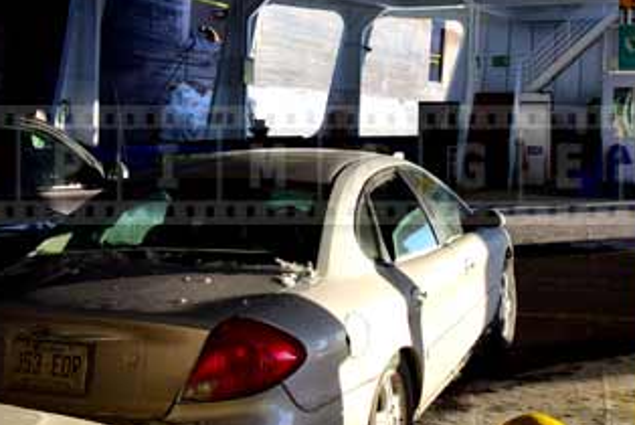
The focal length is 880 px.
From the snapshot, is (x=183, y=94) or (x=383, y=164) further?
(x=183, y=94)

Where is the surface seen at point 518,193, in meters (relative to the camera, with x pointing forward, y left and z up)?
(19.98, -4.58, 0.45)

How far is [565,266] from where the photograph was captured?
9997 millimetres

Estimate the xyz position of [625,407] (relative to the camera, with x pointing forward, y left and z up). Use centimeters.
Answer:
(504, -175, -110)

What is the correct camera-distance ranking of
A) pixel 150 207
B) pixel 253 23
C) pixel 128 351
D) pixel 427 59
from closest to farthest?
1. pixel 128 351
2. pixel 150 207
3. pixel 253 23
4. pixel 427 59

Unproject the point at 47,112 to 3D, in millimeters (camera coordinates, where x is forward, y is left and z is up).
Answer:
(16198, 4995, 1858)

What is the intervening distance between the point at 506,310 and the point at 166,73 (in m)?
15.8

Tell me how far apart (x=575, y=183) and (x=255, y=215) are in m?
19.1

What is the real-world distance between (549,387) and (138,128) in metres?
15.3

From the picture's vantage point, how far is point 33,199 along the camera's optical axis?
6463mm

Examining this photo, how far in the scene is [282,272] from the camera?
3508mm

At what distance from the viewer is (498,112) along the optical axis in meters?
22.1

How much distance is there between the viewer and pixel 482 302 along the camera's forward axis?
5.19 meters

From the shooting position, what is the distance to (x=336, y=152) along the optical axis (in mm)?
4521

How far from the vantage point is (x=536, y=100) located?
841 inches

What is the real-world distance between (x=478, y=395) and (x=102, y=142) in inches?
555

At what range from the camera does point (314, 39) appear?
97.1 ft

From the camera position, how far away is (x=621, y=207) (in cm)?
1687

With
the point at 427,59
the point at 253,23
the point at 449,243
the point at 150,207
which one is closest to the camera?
the point at 150,207

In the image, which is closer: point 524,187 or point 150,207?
point 150,207

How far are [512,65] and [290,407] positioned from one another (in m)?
24.5

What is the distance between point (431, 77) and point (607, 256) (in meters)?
22.9

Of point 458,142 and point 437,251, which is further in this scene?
point 458,142
